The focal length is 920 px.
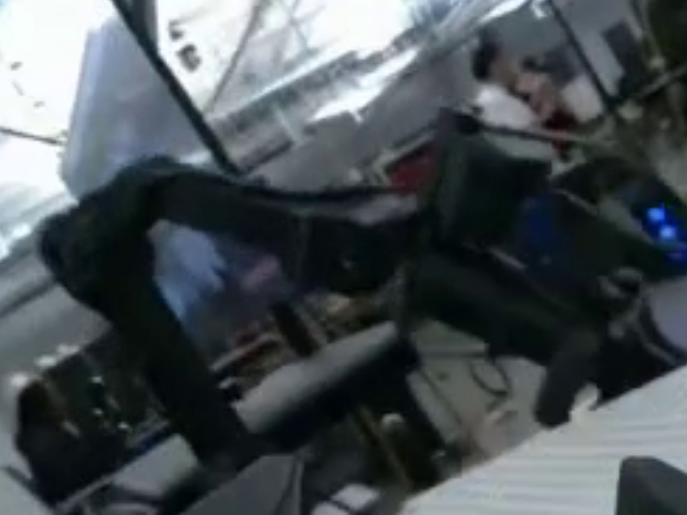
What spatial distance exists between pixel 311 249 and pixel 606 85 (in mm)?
4311

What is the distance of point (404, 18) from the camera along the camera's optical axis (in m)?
4.665

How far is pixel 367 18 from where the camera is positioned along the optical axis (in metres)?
4.665

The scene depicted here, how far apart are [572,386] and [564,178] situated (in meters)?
0.139

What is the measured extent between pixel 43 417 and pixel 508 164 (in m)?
3.982

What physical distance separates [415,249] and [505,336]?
0.083 m

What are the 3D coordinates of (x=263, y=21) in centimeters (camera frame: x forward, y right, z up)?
(469.3, -39.6, 117.2)

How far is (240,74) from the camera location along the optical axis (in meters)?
4.700

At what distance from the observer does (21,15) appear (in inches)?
170.80

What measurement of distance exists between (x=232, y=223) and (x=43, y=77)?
13.126 ft

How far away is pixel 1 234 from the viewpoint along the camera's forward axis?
14.335ft

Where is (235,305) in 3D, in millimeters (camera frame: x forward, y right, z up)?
(1266, -148, -68)

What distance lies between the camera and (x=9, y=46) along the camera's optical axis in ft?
14.216

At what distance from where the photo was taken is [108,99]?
1.226 m

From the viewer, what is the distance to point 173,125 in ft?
3.619

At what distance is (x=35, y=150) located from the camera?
4373 mm

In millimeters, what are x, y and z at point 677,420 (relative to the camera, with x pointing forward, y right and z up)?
(406, 152, -74)

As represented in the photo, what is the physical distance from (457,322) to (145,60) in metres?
0.649
